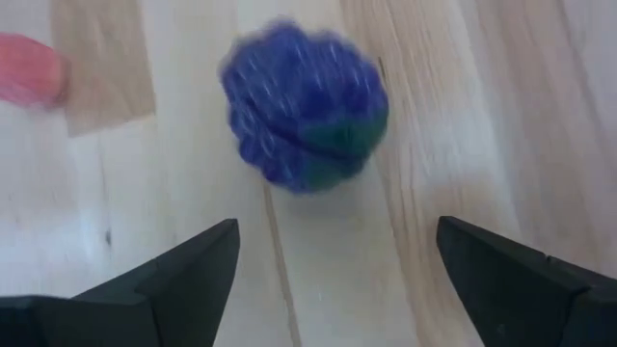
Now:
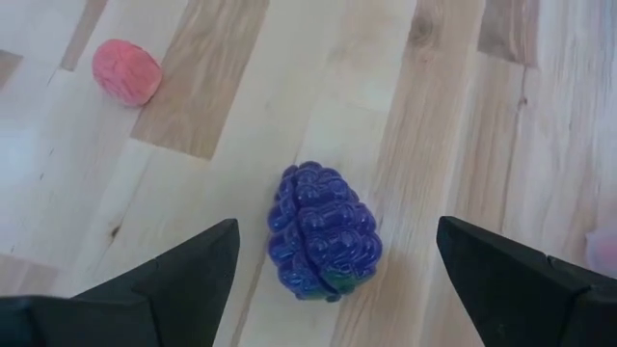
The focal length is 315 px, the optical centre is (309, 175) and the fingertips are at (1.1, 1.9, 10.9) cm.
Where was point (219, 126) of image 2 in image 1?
[145, 71]
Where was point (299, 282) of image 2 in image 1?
[295, 173]
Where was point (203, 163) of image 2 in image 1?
[151, 120]
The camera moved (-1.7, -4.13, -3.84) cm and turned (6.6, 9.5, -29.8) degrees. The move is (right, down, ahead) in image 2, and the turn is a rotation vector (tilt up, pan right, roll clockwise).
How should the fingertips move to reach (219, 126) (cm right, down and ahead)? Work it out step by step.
Same point in image 1: (145, 71)
Lens distortion: small
Without the rotation = (145, 71) rotated by (-6.6, -9.5, 29.8) degrees = (155, 18)
Shift in y = 18 - 126 = -108 px
Pixels from centre = 18 - 175 = -157 px
Depth = (focal length * move down - pixels from centre * move ahead) / shift = (315 * (-4.13) - (-157) * (-3.84)) / (-108) = (-1300.95 - 602.88) / (-108) = -1903.83 / (-108) = 17.6 cm
Right of the camera = (x - centre x) * depth / focal length = (219 - 309) * 17.6 / 315 = -5.0 cm
Down from the camera = (y - centre y) * depth / focal length = (126 - 175) * 17.6 / 315 = -2.7 cm
Offset = (right, down, depth) - fingertips = (-5.0, -2.7, 17.6) - (1.1, 1.9, 10.9) = (-6.1, -4.6, 6.7) cm
Is that point where the fingertips would close? no
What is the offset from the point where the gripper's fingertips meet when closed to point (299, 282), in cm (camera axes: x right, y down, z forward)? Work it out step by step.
Same point in image 1: (295, 173)
Lens distortion: small
Without the rotation = (295, 173) rotated by (-6.6, -9.5, 29.8) degrees = (237, 188)
Shift in y = 188 - 282 = -94 px
Pixels from centre = 188 - 175 = 13 px
Depth = (focal length * move down - pixels from centre * move ahead) / shift = (315 * (-4.13) - 13 * (-3.84)) / (-94) = (-1300.95 - (-49.92)) / (-94) = -1251.03 / (-94) = 13.3 cm
Right of the camera = (x - centre x) * depth / focal length = (299 - 309) * 13.3 / 315 = -0.4 cm
Down from the camera = (y - centre y) * depth / focal length = (282 - 175) * 13.3 / 315 = 4.5 cm
Offset = (right, down, depth) - fingertips = (-0.4, 4.5, 13.3) - (1.1, 1.9, 10.9) = (-1.5, 2.6, 2.4) cm
Is that point where the fingertips would close? no
